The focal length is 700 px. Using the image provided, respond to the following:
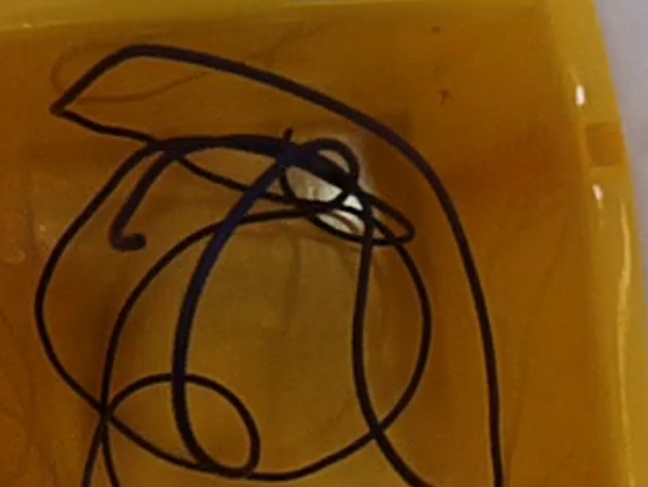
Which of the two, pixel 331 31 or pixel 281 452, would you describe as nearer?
pixel 331 31

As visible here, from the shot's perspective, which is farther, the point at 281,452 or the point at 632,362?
the point at 281,452

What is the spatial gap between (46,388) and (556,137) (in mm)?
124

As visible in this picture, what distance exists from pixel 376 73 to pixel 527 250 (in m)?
0.04

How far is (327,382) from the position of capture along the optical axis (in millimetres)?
171

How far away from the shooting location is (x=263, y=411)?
0.17m

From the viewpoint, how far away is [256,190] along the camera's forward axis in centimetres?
16.7

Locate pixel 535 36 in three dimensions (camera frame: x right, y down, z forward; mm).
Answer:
(34, -34, 108)

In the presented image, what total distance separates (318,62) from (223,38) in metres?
0.02

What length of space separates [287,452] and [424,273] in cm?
5.6

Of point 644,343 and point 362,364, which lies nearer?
point 644,343

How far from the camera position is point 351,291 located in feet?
0.56

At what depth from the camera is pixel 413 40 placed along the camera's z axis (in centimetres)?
11.5

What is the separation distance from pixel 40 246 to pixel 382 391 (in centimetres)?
9.0

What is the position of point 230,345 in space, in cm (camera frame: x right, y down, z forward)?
(-2.3, 2.5, 16.8)

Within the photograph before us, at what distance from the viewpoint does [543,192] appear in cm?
11.5

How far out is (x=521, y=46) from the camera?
0.11 metres

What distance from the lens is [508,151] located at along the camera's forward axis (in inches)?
4.91

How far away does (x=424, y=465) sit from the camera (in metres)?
0.17

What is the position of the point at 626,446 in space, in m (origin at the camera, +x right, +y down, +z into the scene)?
(0.048, 0.034, 0.103)
